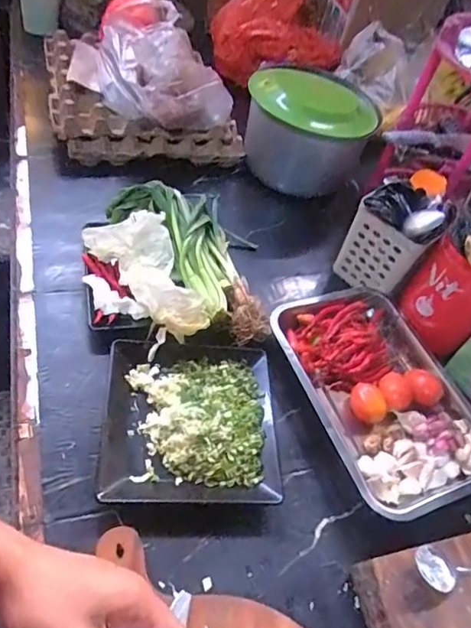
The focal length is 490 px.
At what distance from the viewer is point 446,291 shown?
65.5cm

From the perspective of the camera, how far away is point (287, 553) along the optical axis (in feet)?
1.677

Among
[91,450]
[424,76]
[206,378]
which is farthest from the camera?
[424,76]

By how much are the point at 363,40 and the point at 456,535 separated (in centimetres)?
98.6

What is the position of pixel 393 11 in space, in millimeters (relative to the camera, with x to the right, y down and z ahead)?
(383, -733, 1191)

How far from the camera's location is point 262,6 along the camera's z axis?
3.485 ft

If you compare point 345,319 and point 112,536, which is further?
point 345,319

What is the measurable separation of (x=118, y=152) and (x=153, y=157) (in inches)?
2.42

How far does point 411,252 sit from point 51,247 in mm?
510

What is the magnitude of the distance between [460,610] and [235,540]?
0.224 meters

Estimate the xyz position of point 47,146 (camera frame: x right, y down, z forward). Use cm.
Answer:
(-31.7, -28.3, 81.8)

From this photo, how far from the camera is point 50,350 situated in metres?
0.602

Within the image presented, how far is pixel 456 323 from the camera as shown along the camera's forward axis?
0.702 m

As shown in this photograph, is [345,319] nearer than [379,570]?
No

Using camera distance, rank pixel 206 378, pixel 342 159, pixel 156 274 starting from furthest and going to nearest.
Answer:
pixel 342 159 → pixel 156 274 → pixel 206 378

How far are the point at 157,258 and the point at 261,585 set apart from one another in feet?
1.338

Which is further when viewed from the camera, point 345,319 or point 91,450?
point 345,319

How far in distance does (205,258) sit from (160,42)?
38.1 centimetres

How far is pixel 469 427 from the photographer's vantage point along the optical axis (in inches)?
24.73

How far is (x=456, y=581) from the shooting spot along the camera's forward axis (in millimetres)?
499

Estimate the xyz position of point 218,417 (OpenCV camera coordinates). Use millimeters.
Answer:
(-20, 117, 557)

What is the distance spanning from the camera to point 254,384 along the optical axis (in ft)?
2.013

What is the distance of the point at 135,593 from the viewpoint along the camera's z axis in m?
0.351
